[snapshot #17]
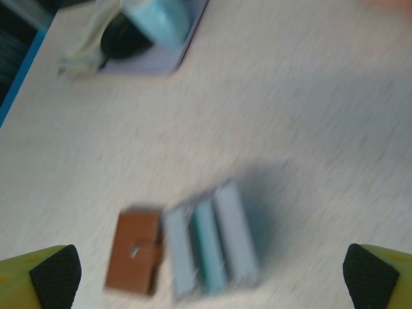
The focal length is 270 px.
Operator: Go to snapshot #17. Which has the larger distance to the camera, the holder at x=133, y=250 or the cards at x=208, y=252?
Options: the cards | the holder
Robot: the holder
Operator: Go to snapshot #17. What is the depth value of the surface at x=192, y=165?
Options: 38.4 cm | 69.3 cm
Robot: 38.4 cm
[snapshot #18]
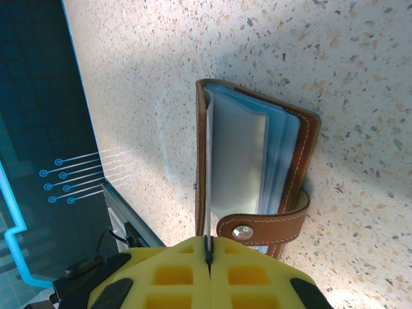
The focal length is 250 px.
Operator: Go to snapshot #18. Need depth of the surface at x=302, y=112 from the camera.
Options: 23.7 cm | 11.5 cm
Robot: 11.5 cm
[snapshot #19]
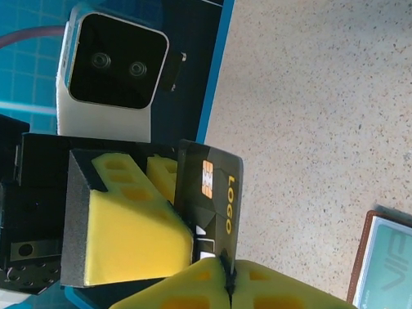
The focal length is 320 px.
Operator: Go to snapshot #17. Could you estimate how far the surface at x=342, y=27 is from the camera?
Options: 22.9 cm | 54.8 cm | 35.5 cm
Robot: 35.5 cm
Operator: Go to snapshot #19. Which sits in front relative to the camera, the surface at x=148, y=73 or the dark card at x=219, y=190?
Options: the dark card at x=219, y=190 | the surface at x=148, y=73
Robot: the dark card at x=219, y=190
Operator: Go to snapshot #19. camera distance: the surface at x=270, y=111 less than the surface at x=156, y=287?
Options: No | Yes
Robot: No
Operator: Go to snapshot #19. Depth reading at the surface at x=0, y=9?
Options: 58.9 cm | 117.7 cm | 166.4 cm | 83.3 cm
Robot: 58.9 cm
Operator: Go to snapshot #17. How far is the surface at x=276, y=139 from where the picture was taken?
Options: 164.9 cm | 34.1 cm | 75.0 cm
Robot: 34.1 cm
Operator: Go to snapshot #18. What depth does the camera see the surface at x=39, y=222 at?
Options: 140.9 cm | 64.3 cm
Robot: 64.3 cm
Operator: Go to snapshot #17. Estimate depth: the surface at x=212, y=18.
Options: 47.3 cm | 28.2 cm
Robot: 47.3 cm
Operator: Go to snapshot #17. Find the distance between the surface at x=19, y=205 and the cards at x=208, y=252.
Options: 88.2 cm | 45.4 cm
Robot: 45.4 cm
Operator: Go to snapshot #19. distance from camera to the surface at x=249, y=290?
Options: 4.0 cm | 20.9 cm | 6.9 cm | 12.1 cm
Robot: 6.9 cm
